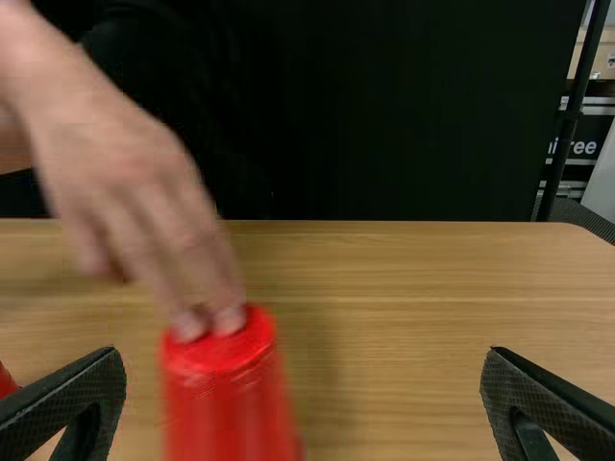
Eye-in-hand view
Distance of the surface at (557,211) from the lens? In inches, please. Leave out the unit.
70.9
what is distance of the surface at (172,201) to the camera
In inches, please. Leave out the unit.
8.2
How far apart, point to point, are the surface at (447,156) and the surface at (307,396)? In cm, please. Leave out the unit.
63.0
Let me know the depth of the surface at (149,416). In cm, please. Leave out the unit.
28.7
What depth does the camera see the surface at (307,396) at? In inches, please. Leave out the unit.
12.0
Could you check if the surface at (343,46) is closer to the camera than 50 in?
Yes.
